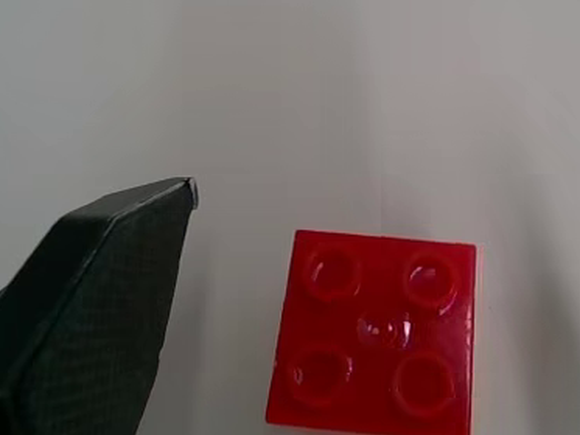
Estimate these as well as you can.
the red brick grasp width: 3 centimetres
the red brick depth value: 9 centimetres
